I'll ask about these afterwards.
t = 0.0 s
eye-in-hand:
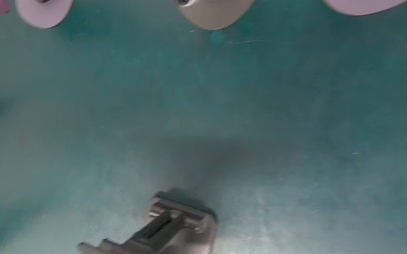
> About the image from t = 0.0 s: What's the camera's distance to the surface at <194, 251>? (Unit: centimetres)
It's 33.6 centimeters away.
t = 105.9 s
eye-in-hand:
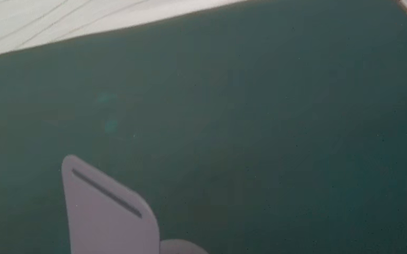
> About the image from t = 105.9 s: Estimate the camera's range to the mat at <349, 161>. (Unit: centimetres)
The depth is 28.4 centimeters.
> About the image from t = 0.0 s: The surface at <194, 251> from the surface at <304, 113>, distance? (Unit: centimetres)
I'd say 15.4 centimeters.
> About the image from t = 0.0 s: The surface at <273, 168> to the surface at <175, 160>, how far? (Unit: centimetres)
Looks like 9.2 centimeters.
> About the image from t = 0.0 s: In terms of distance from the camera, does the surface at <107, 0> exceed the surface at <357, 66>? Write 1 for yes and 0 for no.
1
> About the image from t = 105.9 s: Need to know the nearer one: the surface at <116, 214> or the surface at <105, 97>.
The nearer one is the surface at <116, 214>.
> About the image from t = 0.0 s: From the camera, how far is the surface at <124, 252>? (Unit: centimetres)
24.0 centimeters.
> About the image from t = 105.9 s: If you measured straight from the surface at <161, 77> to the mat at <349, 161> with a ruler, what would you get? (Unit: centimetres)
Somewhere around 20.1 centimeters.
